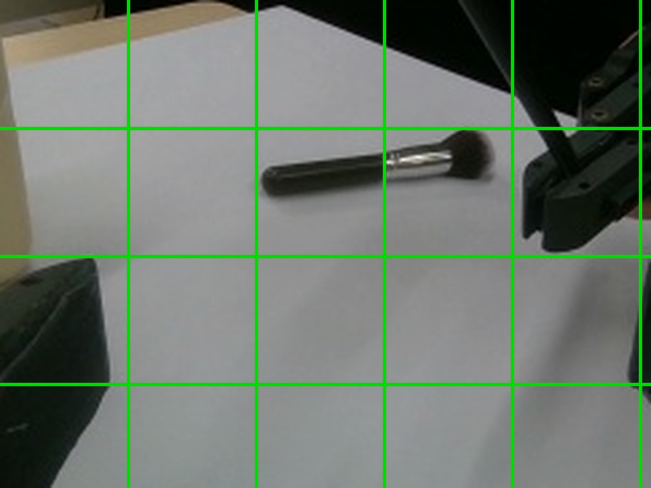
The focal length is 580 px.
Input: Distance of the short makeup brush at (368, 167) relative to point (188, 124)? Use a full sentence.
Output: distance from point (188, 124) to the short makeup brush at (368, 167) is roughly 4.9 inches
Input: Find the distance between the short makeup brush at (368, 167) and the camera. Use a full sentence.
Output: The short makeup brush at (368, 167) lies at roughly 14.1 inches from the camera.
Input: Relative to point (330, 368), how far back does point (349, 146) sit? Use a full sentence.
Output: The depth of point (349, 146) exceeds that of point (330, 368) by 6.2 inches.
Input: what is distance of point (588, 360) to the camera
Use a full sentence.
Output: The distance from the camera to point (588, 360) is 10.9 inches.
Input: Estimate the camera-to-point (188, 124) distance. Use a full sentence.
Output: Looking through the camera, point (188, 124) is about 15.2 inches away.
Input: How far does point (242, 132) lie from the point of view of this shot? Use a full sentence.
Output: In this image, the depth of point (242, 132) is roughly 15.4 inches.
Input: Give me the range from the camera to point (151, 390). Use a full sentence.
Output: The estimated depth of point (151, 390) from the camera is 8.7 inches.
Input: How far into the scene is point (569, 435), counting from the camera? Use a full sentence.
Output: From the lens, point (569, 435) is about 9.4 inches away.
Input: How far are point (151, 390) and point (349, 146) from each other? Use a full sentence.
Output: Measured in 3D, the distance from point (151, 390) to point (349, 146) is 9.3 inches.
